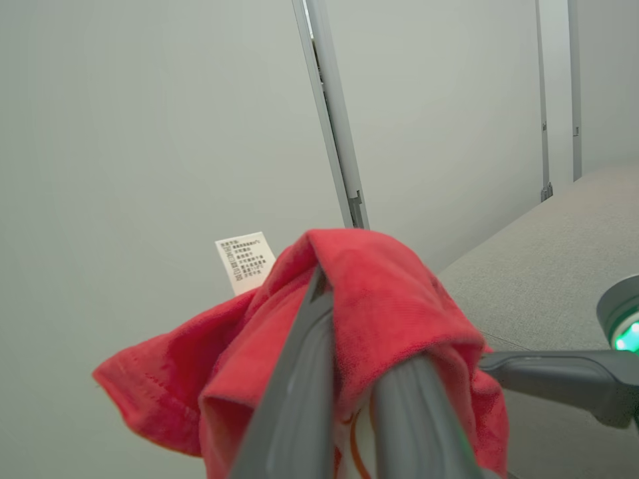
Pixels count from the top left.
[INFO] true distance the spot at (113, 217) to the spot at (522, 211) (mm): 1374
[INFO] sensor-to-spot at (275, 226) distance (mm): 680
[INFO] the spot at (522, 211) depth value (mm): 1263
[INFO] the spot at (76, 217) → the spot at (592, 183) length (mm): 1142
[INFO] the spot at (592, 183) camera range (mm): 794
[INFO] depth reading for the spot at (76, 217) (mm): 503
